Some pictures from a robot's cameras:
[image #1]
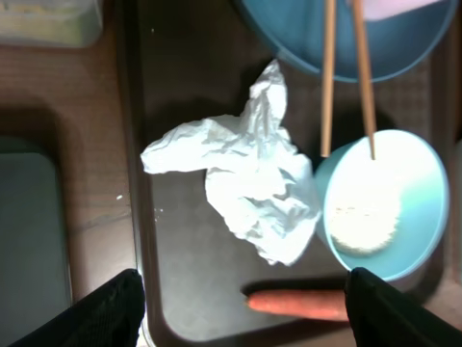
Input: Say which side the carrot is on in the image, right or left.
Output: right
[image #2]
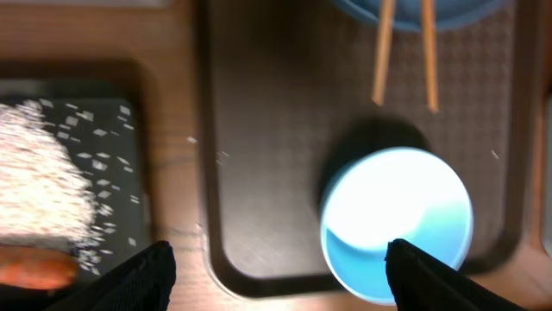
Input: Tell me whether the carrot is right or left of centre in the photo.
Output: left
